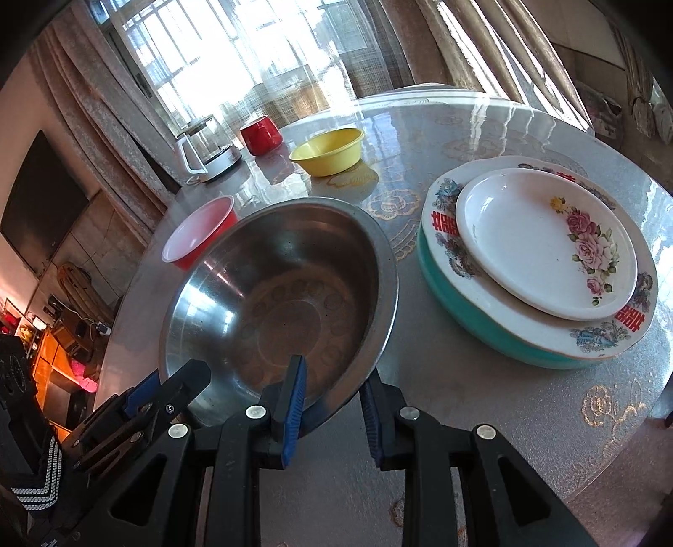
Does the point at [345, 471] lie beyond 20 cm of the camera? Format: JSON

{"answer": false}

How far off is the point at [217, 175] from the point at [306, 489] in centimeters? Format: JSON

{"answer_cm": 69.1}

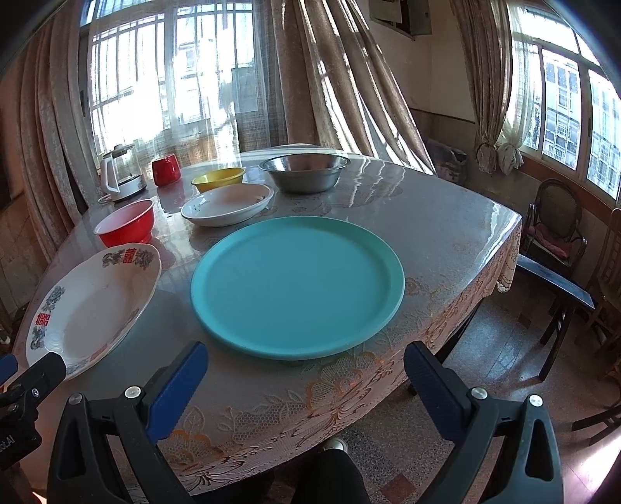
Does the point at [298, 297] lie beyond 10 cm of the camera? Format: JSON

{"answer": true}

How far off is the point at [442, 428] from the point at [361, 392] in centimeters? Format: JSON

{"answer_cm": 11.3}

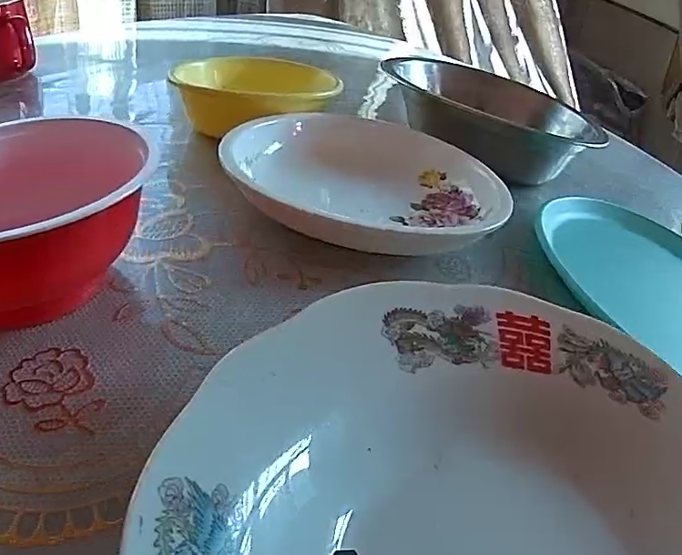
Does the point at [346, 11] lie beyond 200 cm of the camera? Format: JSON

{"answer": false}

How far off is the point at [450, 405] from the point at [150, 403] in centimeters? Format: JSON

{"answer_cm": 9.3}

